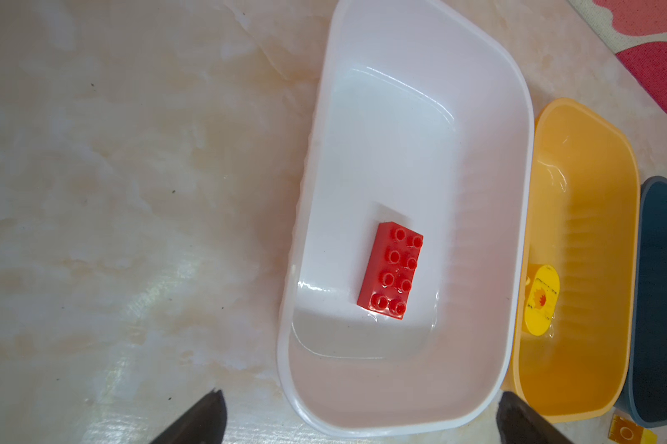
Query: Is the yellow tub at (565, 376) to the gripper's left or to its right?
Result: Right for the yellow tub at (565, 376).
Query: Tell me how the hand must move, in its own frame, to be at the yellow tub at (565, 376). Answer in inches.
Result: The fingertips will meet the yellow tub at (565, 376) after a gripper-frame move of 8.3 in to the right, 6.0 in down and 5.3 in forward.
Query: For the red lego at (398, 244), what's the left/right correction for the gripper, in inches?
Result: 1.2 in to the right to line up with the red lego at (398, 244).
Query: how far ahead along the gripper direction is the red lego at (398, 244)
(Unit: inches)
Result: About 5.1 in along the axis.
